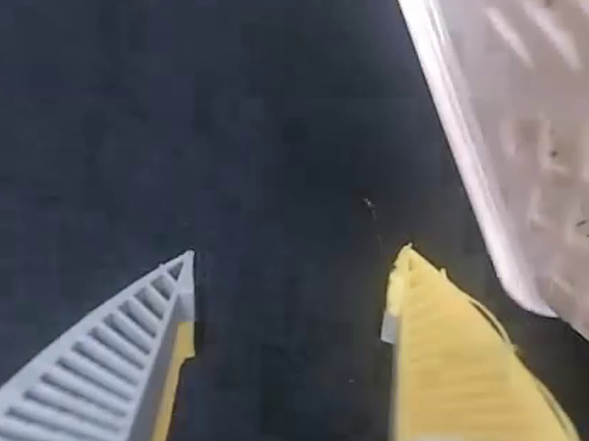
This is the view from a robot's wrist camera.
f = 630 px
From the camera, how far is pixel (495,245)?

168 millimetres.

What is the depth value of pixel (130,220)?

160 millimetres.

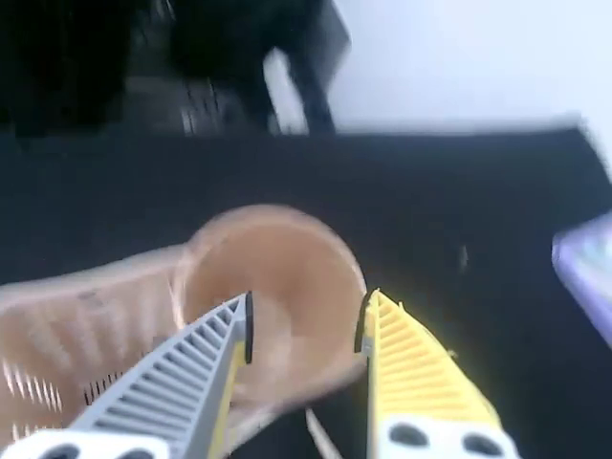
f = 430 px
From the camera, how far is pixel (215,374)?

93 millimetres.

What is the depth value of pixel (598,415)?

405 millimetres.

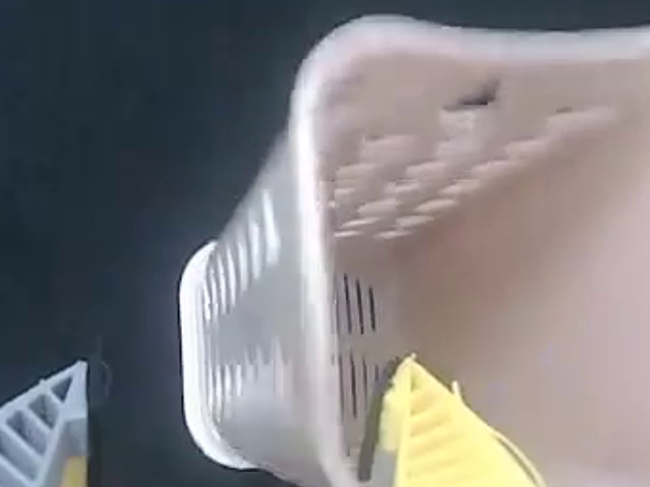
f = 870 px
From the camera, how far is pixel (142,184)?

280 millimetres.

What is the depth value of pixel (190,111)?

289 millimetres.

